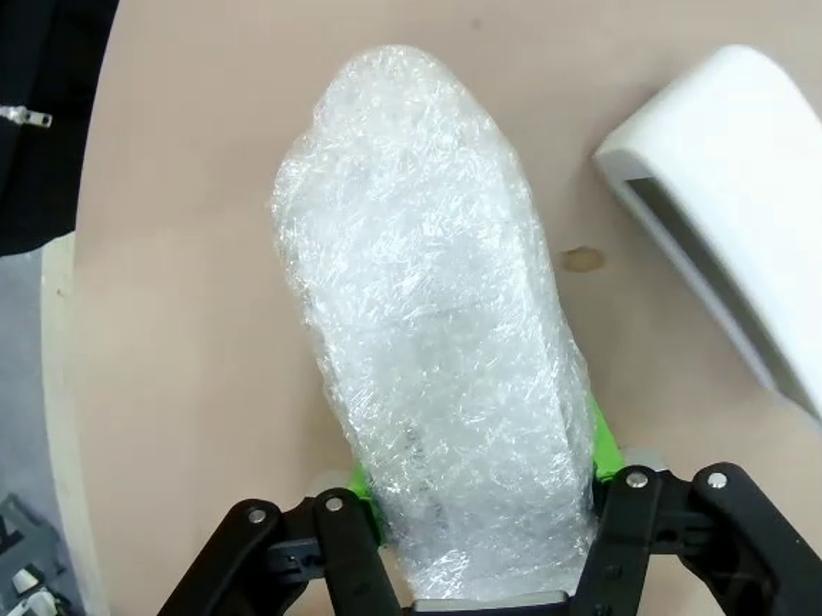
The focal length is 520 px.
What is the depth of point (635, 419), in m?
0.206
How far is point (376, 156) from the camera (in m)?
0.096
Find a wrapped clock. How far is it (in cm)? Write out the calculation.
Location: (433, 303)
Endpoints: (322, 371), (556, 293)
Span in pixels = sqrt((556 - 322)^2 + (371 - 293)^2) = 247 px
Physical span: about 5.1 cm
Distance from the camera = focal length * physical span / span in pixels = 520 * 5.1 / 247 = 10.7 cm
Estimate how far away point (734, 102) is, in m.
0.114
